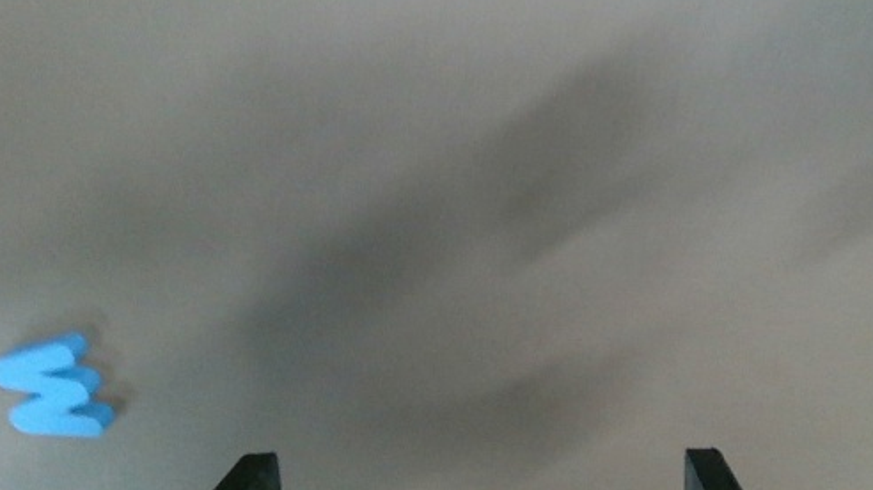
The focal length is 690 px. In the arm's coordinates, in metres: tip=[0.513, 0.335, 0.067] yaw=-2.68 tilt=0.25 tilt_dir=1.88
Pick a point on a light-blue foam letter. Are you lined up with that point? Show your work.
Light-blue foam letter: pixel (41, 368)
Spot straight below the gripper: (502, 311)
Offset right in the image ≈ -0.156 m
Offset up in the image ≈ -0.016 m
Image right, in the arm's axes = (cos(yaw), sin(yaw)) = (cos(-2.68), sin(-2.68)) = (-0.895, -0.445)
Image up, in the arm's axes = (-sin(yaw), cos(yaw)) = (0.445, -0.895)
Move = offset right * image right + offset up * image up = -0.156 * (-0.895, -0.445) + (-0.016) * (0.445, -0.895) = (0.133, 0.084) m
Target = tip + move = (0.513, 0.335) + (0.133, 0.084) = (0.646, 0.419) m
Distance to move = sqrt(0.133^2 + 0.084^2) = 0.157 m
Lined up (within 0.02 m)? 0.157 >= 0.02, so no
